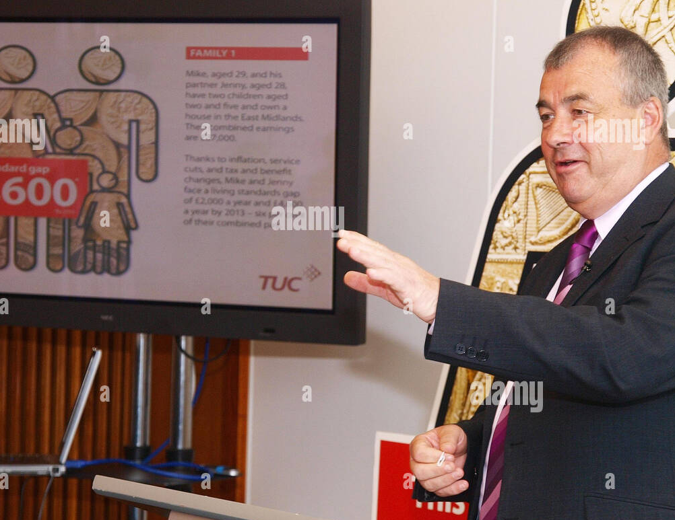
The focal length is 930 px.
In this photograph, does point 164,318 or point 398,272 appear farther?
point 164,318

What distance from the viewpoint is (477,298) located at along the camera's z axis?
63.3 inches

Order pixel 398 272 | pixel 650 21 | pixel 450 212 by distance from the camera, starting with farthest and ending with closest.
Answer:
1. pixel 450 212
2. pixel 650 21
3. pixel 398 272

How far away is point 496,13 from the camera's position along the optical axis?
9.50 ft

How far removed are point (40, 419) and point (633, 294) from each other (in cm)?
260

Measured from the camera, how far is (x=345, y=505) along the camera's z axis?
322cm

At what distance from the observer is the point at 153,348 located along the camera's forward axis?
356 cm

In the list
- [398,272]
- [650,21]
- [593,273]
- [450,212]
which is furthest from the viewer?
[450,212]

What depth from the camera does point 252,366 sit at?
3.44 metres

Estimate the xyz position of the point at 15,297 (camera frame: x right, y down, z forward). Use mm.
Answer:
(-1045, 122, 2993)

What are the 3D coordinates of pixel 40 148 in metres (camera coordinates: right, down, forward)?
(-0.96, -0.36, 2.99)

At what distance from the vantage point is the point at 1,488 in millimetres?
3568

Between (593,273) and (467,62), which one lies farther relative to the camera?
(467,62)

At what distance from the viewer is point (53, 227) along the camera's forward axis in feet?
9.81

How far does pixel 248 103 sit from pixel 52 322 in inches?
37.1

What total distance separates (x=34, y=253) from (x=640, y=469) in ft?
6.69

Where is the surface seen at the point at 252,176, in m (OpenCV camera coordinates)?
(-0.26, -0.26, 2.88)

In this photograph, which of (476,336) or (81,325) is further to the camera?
(81,325)

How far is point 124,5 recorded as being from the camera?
9.59ft

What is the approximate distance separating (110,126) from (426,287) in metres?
1.71

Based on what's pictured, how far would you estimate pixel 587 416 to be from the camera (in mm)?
1785

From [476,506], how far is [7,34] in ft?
6.85

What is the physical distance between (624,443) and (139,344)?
1.92 metres
